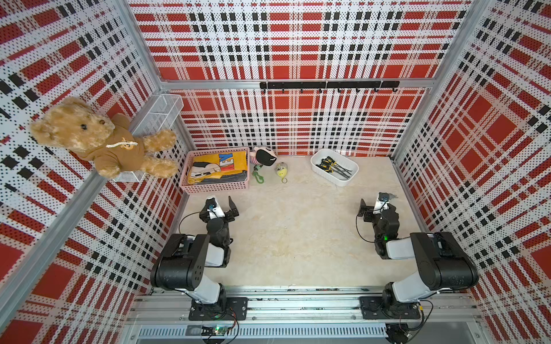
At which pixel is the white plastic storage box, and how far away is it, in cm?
(339, 169), 117.9 cm
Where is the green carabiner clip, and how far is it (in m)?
(260, 179), 1.136 m
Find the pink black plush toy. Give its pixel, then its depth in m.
(260, 155), 1.095 m
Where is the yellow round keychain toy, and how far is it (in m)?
(281, 168), 1.125 m
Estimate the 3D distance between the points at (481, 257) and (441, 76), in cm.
72.1
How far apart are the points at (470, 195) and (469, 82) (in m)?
0.417
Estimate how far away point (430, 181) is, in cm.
98.9
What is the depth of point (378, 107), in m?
1.039
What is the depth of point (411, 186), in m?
1.137
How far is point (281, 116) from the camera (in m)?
1.085
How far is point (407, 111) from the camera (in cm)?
104.8
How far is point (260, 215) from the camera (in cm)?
100.4
